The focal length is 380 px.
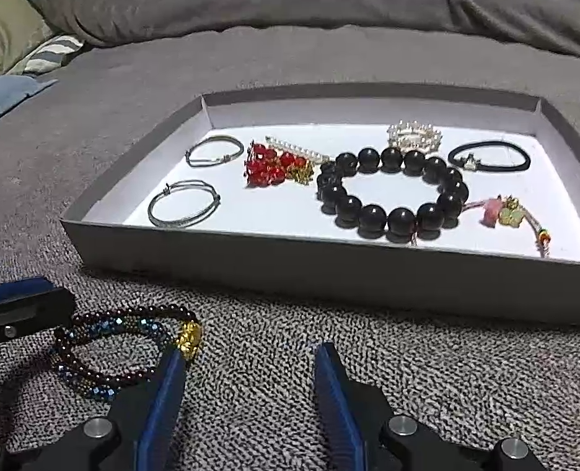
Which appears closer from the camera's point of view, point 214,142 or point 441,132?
point 441,132

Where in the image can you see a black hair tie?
[490, 155]

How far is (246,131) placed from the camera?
1.035ft

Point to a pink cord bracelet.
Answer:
[508, 216]

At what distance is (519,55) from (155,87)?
1.780 feet

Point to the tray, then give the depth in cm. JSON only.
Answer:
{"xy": [350, 283], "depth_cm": 14.8}

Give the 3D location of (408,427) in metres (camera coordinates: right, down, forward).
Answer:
(0.029, 0.043, 0.077)

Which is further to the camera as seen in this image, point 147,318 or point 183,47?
point 183,47

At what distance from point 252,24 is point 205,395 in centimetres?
75.0

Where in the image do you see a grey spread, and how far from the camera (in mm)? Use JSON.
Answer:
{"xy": [499, 413], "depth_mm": 108}

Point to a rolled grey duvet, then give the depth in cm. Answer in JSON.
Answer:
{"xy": [313, 0], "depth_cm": 64.2}

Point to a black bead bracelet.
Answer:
(393, 192)

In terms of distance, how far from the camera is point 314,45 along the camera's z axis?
537mm

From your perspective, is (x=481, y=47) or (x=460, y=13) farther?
(x=460, y=13)

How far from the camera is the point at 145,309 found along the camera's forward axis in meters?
0.167

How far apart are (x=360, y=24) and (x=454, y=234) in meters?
0.589

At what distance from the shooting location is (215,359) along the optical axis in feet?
0.475

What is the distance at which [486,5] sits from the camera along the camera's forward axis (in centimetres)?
52.3

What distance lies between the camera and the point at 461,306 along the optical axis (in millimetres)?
140

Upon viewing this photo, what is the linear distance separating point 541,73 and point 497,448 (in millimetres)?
522

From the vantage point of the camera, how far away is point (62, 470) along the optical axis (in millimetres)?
53

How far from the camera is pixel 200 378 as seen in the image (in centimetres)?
13.9

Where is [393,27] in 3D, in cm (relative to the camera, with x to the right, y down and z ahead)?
(19.5, -37.7, 60.3)
